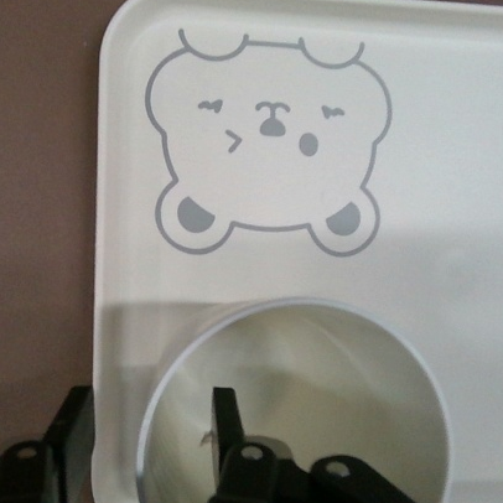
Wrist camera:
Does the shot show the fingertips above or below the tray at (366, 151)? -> Below
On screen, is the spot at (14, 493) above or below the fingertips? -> Below
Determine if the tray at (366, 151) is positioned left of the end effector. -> No
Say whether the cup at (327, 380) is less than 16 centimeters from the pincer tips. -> Yes
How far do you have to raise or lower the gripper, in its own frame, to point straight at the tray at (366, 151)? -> Up: 10.0 centimeters
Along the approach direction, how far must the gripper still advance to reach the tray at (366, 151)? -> 4.8 centimeters
